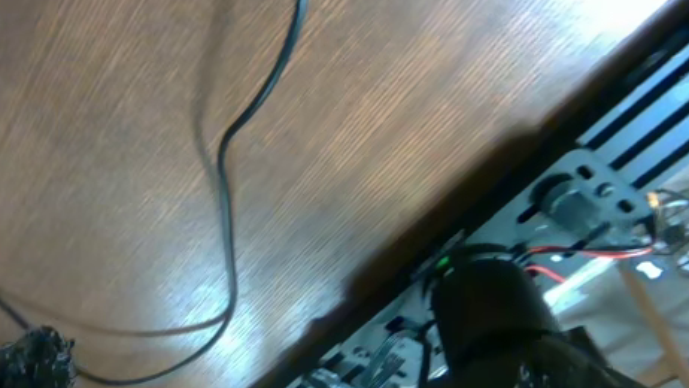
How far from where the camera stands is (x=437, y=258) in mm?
299

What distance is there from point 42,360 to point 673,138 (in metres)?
0.29

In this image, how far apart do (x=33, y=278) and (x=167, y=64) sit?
199 mm

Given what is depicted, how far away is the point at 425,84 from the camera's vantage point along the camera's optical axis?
0.27m

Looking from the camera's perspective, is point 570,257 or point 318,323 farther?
point 318,323

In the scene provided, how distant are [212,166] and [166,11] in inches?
3.62

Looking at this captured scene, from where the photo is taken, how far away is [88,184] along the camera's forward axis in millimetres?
288

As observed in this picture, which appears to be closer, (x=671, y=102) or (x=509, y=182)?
(x=671, y=102)

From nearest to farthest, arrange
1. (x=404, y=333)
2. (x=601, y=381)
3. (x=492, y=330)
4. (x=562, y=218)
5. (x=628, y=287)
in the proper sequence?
(x=601, y=381) < (x=492, y=330) < (x=562, y=218) < (x=404, y=333) < (x=628, y=287)

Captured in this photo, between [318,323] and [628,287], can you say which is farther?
[628,287]

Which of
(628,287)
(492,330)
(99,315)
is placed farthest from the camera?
(628,287)

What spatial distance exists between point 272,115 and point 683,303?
4.998 feet

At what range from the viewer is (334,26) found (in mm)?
246

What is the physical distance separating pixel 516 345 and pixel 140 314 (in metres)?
0.26

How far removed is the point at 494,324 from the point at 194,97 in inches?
7.75

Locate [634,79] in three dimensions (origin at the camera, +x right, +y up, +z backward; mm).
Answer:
(145, 57, -255)

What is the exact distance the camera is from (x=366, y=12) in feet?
0.80

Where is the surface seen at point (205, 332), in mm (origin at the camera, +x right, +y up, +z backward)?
(-107, -105, -363)

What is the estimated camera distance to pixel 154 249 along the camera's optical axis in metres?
0.32

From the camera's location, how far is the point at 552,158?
10.56 inches

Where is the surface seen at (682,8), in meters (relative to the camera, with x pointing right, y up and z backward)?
(0.165, 0.092, -0.250)

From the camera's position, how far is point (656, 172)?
10.90 inches

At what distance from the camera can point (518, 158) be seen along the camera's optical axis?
0.960ft
